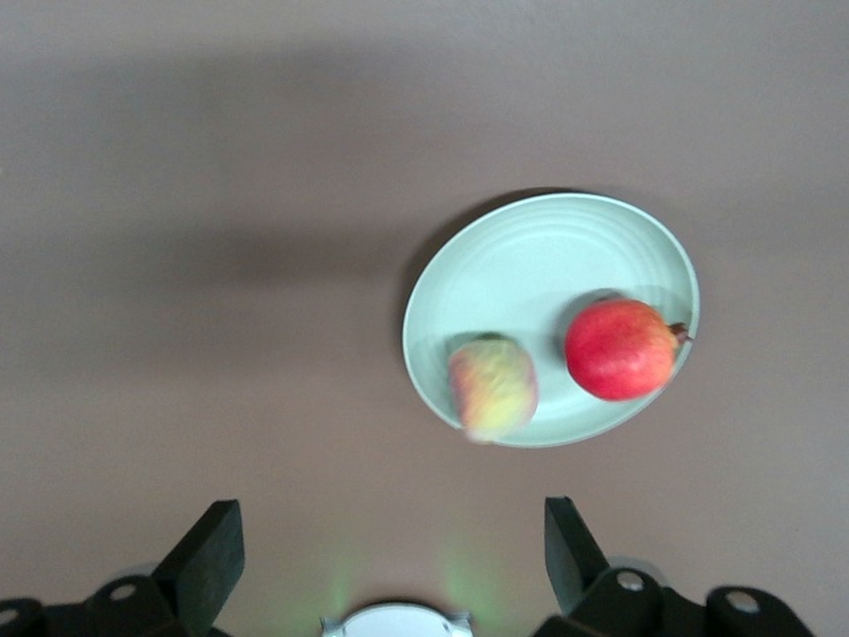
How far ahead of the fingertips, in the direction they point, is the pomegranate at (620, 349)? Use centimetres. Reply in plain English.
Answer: Approx. 18.1 cm.
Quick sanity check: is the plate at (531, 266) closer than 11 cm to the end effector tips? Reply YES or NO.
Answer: NO
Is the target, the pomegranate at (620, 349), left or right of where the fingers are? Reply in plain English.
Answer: It's right for the pomegranate at (620, 349).
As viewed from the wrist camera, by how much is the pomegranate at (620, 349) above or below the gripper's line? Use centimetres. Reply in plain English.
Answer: Move 1.9 cm up.
